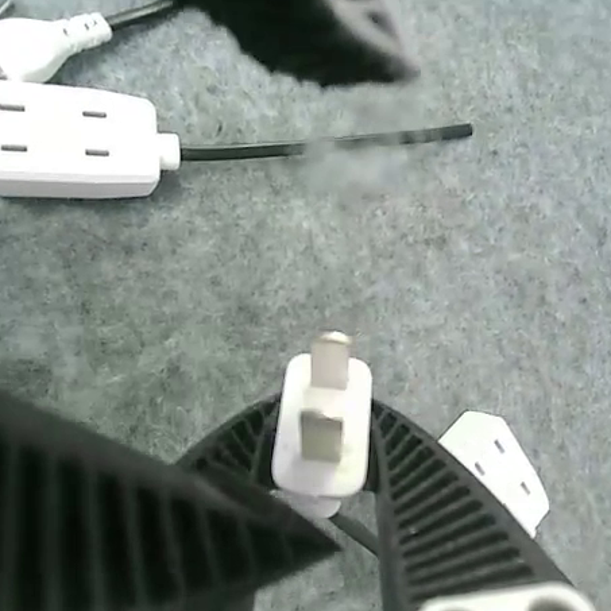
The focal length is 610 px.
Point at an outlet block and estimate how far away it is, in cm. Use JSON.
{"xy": [61, 140], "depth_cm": 18.0}
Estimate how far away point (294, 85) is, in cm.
23.8
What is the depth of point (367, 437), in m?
0.115
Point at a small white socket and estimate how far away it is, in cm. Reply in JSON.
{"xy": [498, 466], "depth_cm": 22.8}
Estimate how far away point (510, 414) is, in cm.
26.1
